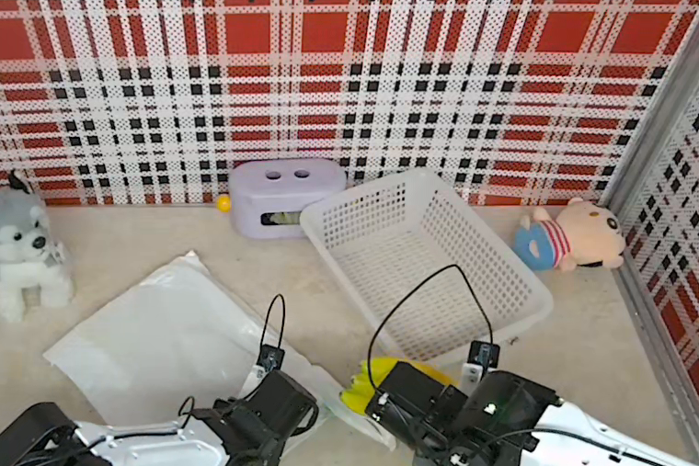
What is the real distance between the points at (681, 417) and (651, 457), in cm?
61.4
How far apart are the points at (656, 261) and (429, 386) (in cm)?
75.9
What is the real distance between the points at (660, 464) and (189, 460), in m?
0.373
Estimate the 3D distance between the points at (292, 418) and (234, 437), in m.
0.079
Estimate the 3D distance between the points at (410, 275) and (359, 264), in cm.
8.8
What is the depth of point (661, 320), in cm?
113.8
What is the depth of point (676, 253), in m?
1.098
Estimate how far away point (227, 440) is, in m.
0.670
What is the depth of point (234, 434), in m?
0.700
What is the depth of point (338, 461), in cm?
92.6
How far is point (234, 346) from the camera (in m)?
1.017
